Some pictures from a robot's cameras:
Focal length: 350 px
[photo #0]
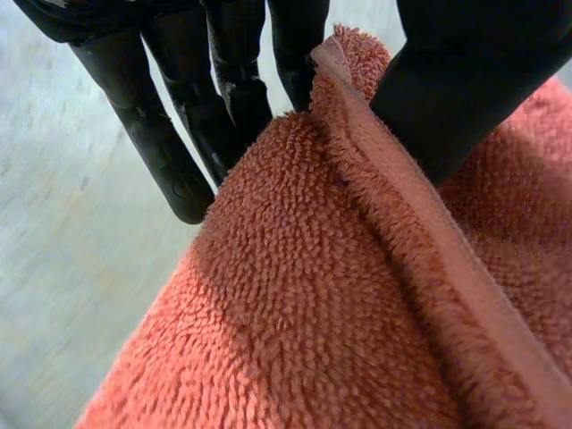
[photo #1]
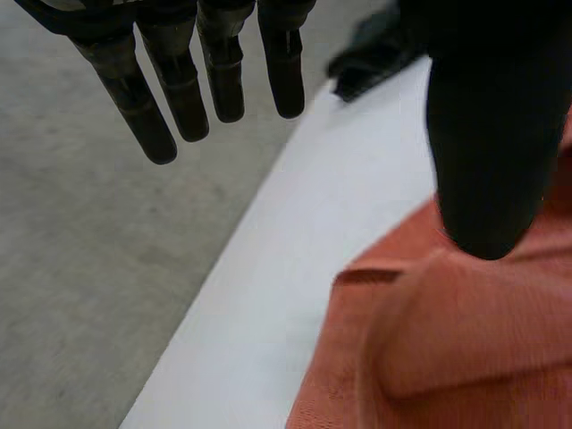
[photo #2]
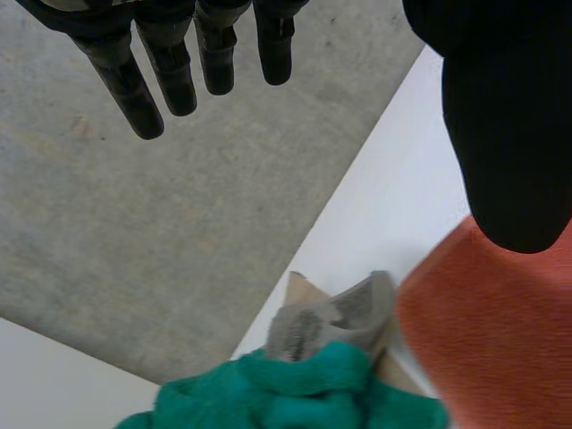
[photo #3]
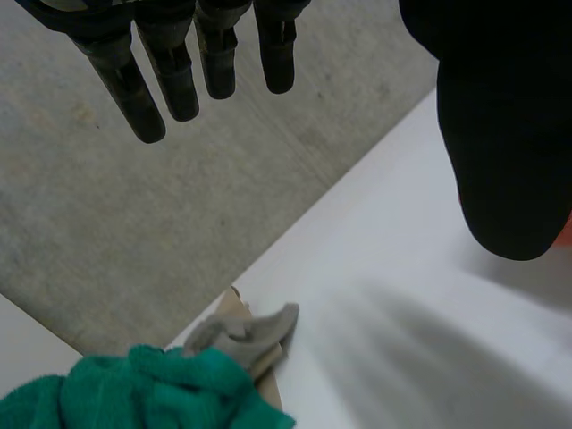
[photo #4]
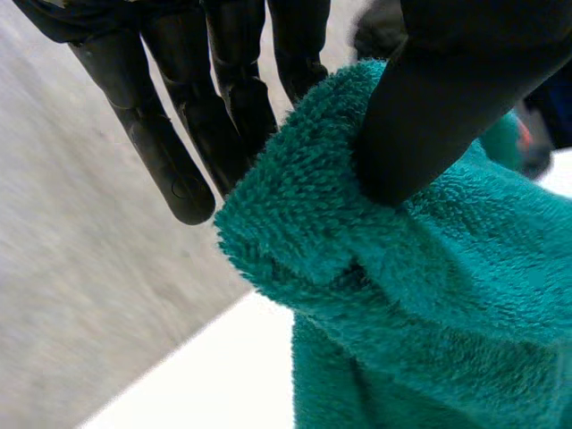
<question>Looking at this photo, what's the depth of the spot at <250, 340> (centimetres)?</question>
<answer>I'd say 55.3 cm.</answer>
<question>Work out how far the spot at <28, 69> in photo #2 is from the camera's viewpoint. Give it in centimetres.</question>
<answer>About 51.5 cm from the camera.</answer>
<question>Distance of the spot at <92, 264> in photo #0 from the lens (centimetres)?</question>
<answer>About 53.8 cm.</answer>
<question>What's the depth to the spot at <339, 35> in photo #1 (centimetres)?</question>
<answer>105.4 cm or so.</answer>
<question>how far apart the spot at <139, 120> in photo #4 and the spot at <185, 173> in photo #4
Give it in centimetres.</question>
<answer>2.4 cm</answer>
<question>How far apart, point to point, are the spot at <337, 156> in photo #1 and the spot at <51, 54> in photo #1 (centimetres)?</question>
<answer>My estimate is 50.9 cm.</answer>
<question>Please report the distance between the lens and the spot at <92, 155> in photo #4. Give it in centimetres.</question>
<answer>62.6 cm, roughly.</answer>
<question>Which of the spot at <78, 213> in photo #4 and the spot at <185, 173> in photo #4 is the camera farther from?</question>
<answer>Probably the spot at <78, 213> in photo #4.</answer>
